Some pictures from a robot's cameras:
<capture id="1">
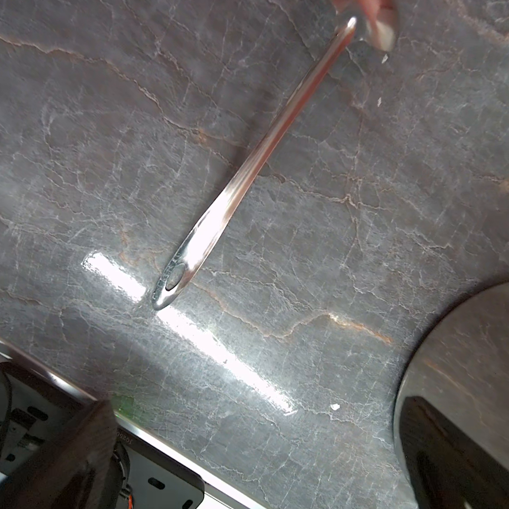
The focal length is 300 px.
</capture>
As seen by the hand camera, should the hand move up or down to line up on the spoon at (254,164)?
up

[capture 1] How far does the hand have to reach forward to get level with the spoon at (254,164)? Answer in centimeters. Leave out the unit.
16.4

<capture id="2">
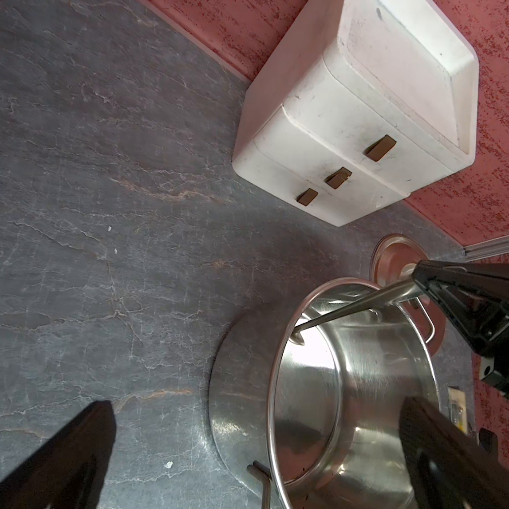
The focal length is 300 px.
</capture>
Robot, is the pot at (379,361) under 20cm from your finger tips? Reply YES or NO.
NO

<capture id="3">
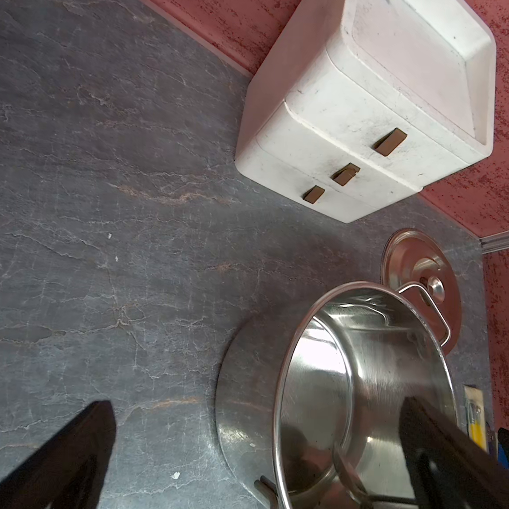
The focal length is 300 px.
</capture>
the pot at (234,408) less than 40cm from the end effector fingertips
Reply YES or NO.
YES

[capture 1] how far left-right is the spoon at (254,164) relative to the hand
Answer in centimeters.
0.2 to the left

